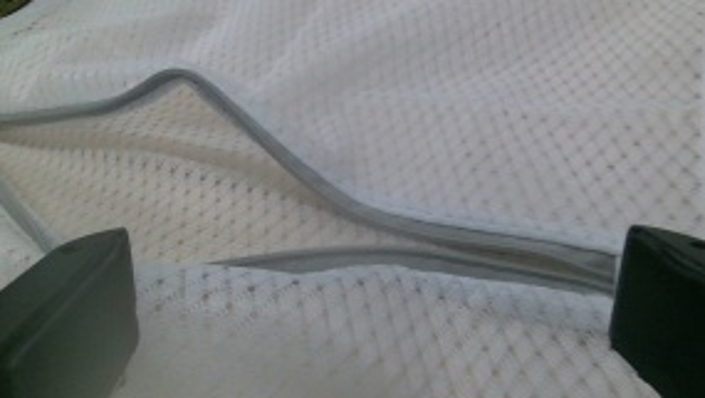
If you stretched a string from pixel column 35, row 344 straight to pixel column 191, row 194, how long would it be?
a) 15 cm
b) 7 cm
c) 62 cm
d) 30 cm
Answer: a
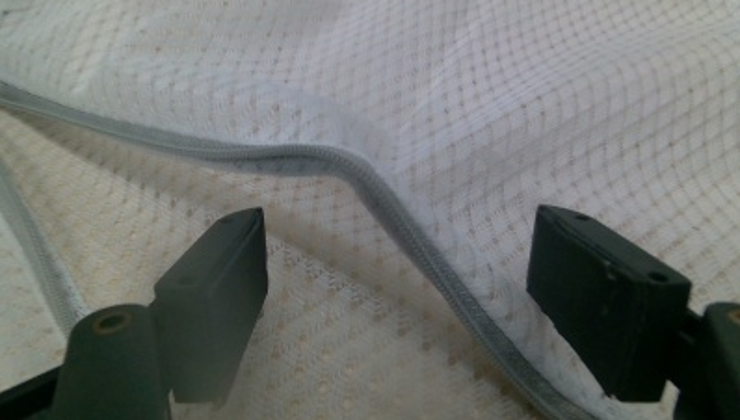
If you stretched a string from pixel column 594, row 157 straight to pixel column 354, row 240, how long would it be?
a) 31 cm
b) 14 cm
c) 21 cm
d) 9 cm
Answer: d
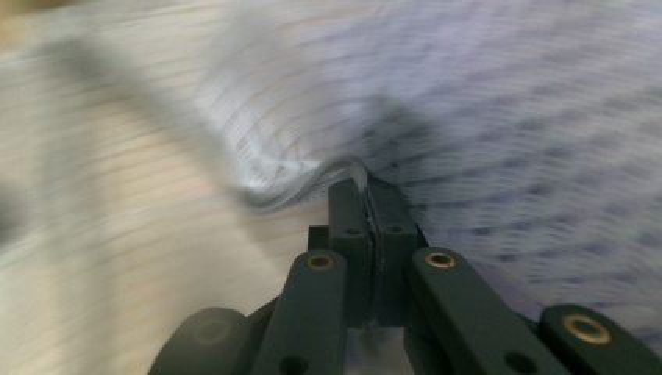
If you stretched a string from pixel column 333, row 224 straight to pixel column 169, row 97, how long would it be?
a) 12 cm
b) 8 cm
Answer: a
